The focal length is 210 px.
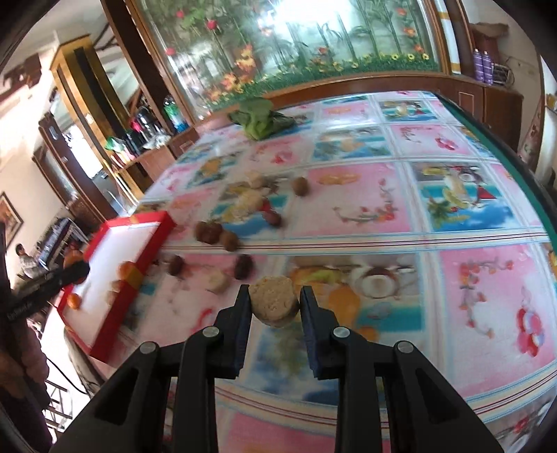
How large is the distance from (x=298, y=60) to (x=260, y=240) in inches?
50.53

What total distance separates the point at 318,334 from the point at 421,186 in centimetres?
21.8

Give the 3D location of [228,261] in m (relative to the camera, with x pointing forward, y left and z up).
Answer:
(0.227, 0.051, -0.027)

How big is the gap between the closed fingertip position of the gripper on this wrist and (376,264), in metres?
0.090

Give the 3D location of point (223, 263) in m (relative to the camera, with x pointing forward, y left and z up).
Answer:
(0.227, 0.057, -0.031)

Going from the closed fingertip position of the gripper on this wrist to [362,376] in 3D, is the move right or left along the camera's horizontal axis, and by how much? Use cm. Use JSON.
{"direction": "right", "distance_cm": 2.5}

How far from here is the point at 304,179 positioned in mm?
249

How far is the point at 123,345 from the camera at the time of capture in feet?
0.617

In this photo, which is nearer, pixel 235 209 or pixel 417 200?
pixel 417 200

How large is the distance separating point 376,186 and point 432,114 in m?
0.311

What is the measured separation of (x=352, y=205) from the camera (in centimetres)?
21.9

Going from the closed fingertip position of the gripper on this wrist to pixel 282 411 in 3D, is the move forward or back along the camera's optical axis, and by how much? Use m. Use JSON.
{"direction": "back", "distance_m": 0.022}

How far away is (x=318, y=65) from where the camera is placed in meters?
0.947

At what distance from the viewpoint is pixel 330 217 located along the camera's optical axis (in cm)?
21.8

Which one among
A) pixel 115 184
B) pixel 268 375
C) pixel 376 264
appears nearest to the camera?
pixel 268 375

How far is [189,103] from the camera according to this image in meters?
1.255

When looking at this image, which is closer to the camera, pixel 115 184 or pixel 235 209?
pixel 235 209

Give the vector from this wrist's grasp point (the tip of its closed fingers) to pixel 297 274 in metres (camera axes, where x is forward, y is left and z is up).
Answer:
(0.057, -0.017, 0.003)

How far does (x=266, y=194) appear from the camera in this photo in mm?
289

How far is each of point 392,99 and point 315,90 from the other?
0.784 meters

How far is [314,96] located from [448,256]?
3.975 feet

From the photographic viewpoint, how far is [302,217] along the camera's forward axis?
0.233 metres

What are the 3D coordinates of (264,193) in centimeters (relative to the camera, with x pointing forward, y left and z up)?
(29.2, 1.6, 5.8)

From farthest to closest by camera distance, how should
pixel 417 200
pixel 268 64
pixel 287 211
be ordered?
pixel 268 64, pixel 287 211, pixel 417 200

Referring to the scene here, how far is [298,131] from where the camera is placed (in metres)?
0.424

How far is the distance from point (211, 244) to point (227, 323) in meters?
0.184

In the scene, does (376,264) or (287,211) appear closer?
(376,264)
